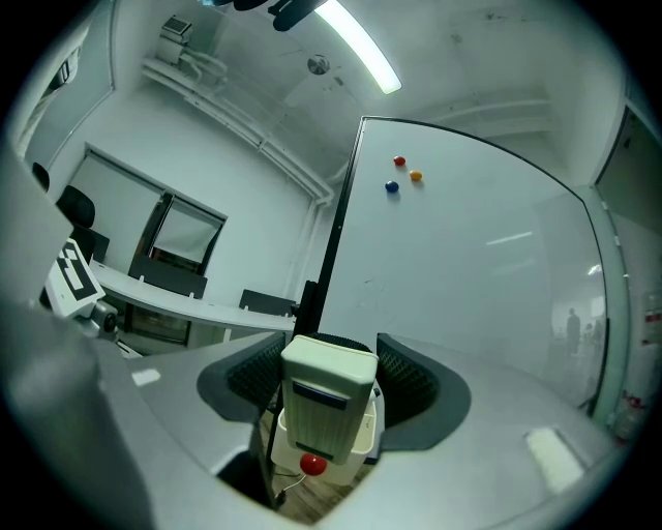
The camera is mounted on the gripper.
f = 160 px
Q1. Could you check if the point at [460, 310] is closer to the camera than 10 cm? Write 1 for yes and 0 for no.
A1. 0

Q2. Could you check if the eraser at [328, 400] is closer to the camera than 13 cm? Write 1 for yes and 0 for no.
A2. 1

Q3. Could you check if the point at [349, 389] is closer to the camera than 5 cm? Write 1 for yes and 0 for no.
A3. 0

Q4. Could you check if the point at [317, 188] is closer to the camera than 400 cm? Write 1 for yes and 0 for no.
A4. 1

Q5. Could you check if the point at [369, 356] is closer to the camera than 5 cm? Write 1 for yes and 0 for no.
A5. 0

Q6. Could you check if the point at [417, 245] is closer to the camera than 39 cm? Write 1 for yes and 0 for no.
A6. 1

